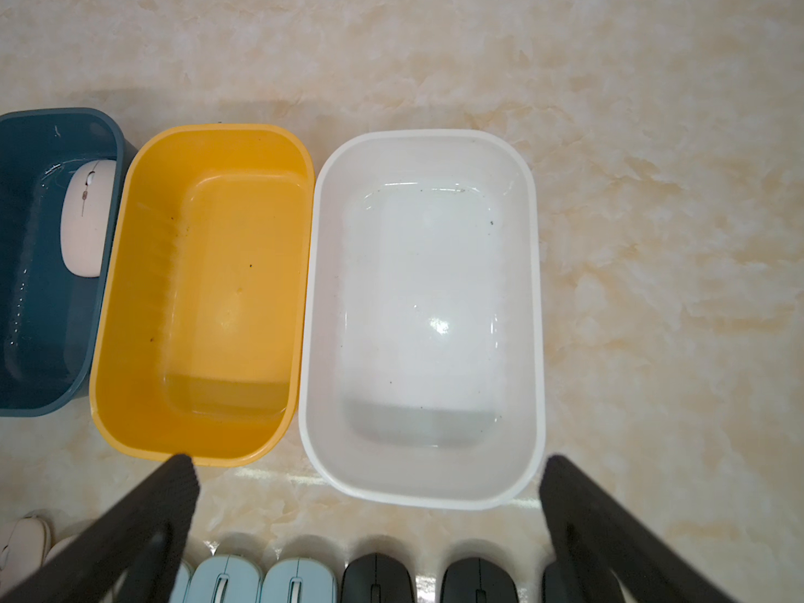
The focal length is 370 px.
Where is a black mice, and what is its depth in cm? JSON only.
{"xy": [378, 587], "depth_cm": 26.7}
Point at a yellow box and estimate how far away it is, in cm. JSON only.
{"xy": [196, 369], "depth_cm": 33.3}
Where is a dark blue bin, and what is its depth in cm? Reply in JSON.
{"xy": [6, 343], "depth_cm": 35.6}
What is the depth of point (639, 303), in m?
0.30
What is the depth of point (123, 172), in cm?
31.0
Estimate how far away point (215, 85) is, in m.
0.39
